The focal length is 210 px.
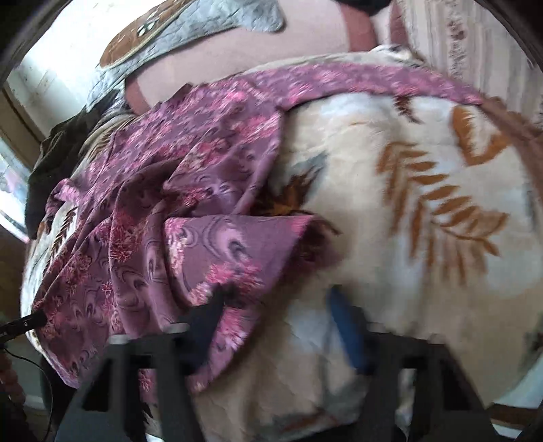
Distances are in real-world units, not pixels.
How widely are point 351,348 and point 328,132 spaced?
19.0 cm

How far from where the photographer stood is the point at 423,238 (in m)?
0.123

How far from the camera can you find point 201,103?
31.8 cm

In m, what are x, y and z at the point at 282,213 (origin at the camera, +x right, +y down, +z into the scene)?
(0.005, -0.015, 0.167)

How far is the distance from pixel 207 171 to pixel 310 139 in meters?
0.111

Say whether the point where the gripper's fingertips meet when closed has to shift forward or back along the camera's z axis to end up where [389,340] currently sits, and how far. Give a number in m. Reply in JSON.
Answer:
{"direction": "back", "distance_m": 0.063}

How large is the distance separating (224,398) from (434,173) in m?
0.257

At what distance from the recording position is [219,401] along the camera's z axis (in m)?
0.111

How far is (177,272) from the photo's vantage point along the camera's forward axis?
136 mm

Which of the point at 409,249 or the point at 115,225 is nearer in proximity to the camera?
the point at 409,249

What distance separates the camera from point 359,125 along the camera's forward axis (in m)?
0.166

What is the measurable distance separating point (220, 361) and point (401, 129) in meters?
0.277

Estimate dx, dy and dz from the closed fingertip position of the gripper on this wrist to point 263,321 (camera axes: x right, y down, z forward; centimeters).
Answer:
(-0.9, 2.2, 0.0)

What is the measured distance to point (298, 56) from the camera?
0.396 meters

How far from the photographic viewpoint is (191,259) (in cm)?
13.3

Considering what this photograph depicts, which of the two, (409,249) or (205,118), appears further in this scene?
(205,118)

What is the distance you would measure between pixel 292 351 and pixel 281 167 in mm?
158

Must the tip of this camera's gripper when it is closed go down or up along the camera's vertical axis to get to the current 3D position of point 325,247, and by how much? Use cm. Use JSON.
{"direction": "up", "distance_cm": 2.7}

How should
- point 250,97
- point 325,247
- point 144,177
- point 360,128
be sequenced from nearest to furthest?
point 325,247 → point 360,128 → point 144,177 → point 250,97

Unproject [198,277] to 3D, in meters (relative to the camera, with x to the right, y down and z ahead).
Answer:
(-0.052, 0.030, 0.131)

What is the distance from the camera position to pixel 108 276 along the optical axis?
0.569 feet

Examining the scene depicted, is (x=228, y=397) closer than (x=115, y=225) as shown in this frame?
Yes

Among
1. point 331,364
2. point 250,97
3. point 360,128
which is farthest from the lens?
point 250,97

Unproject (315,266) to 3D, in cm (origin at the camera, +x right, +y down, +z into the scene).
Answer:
(2.7, 2.2, 13.5)

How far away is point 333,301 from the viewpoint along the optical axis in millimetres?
105

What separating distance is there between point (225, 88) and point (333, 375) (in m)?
0.437

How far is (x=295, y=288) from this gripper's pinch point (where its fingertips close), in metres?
0.013
